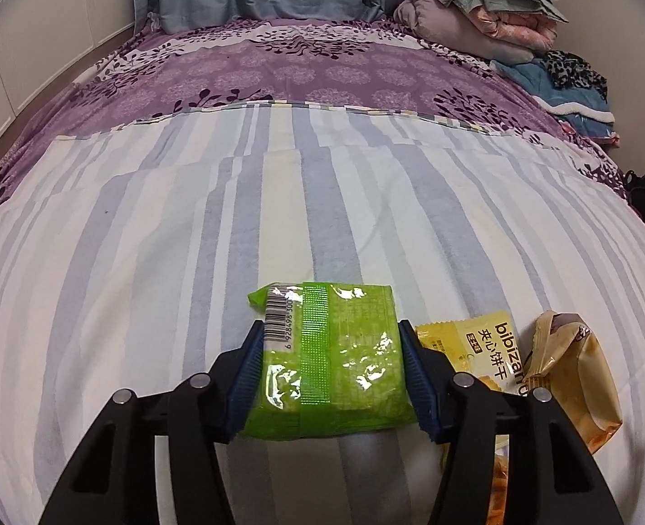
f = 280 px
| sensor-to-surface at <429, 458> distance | 99 mm. |
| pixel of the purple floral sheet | <332, 67> |
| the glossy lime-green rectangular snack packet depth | 102 mm. |
